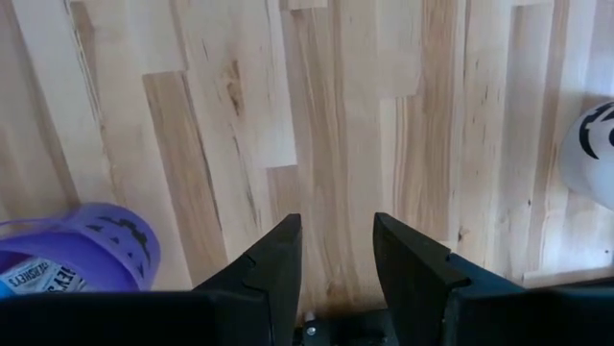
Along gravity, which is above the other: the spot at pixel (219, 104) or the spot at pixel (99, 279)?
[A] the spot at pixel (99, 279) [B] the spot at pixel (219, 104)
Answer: A
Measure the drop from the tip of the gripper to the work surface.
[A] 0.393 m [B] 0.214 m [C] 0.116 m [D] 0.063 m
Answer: B
